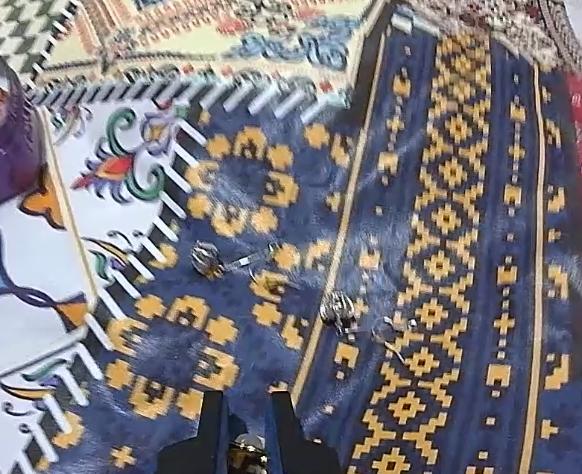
The z-distance from the camera to point column 448, row 263 is 6.0 inches.
Between point column 461, row 88 and point column 333, row 361, the lens is nearest to point column 333, row 361.
Depth comparison of point column 279, row 277 and point column 83, row 427: the farther is point column 279, row 277.
The straight-line distance between point column 279, row 277 and point column 145, row 322 is 1.9 inches.
Point column 145, row 322 is at a depth of 5.5 inches.
Relative to the camera, point column 232, row 342 sits at a depth of 5.5 inches.
Straight-line distance, point column 448, row 263 to point column 333, row 361: 2.1 inches.
